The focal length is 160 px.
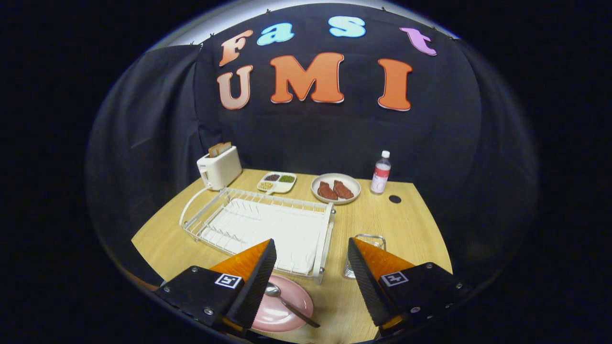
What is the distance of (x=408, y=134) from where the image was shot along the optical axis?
576 mm

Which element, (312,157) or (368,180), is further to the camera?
(312,157)

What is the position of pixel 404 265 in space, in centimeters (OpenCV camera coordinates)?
(6.7, 7.1, 7.9)

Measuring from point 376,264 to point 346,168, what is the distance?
0.686 metres

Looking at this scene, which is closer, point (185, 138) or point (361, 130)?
point (361, 130)

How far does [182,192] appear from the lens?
588 millimetres

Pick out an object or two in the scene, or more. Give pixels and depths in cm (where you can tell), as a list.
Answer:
- empty dish rack [260, 227]: 42.9 cm
- worktop [377, 215]: 47.4 cm
- pink plate [282, 313]

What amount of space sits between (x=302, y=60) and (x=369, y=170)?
0.685 metres

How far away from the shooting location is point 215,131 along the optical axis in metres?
0.842

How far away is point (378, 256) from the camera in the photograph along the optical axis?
0.100 metres

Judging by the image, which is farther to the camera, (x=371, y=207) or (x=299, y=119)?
(x=299, y=119)

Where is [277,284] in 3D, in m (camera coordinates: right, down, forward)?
(-0.072, 0.268, 0.260)

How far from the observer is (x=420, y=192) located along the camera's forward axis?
696mm

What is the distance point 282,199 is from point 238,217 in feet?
0.542

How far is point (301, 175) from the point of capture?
740mm

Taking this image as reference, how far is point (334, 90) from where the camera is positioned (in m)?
0.563

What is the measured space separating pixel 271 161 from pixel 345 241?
0.637 metres

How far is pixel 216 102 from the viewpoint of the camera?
2.374ft
